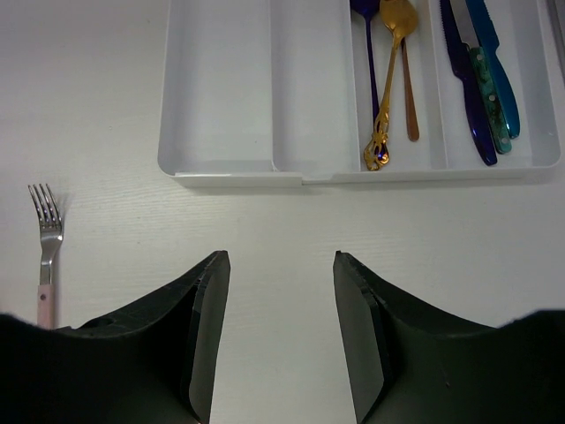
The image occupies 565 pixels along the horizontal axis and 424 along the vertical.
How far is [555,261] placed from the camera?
327 mm

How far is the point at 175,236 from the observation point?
0.347 m

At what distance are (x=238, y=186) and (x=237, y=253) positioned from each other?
0.066 m

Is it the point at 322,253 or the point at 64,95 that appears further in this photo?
the point at 64,95

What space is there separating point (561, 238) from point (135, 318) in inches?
15.56

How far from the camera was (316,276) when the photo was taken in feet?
1.097

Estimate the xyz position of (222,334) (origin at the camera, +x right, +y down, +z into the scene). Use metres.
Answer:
(-0.054, 0.117, 0.329)

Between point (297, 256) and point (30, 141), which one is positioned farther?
point (30, 141)

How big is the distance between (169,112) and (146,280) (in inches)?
6.62

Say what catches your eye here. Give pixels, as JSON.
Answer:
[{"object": "white tray", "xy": [222, 169]}]

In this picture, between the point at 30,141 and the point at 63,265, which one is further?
the point at 30,141

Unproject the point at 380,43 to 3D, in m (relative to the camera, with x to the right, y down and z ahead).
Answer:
(0.108, -0.177, 0.367)

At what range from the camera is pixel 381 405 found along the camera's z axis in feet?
0.255

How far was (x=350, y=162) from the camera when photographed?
1.141ft

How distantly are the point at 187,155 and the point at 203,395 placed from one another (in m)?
0.285

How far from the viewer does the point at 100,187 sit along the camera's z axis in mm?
358

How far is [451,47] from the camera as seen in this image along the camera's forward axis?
1.183 feet

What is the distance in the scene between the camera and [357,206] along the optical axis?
344mm
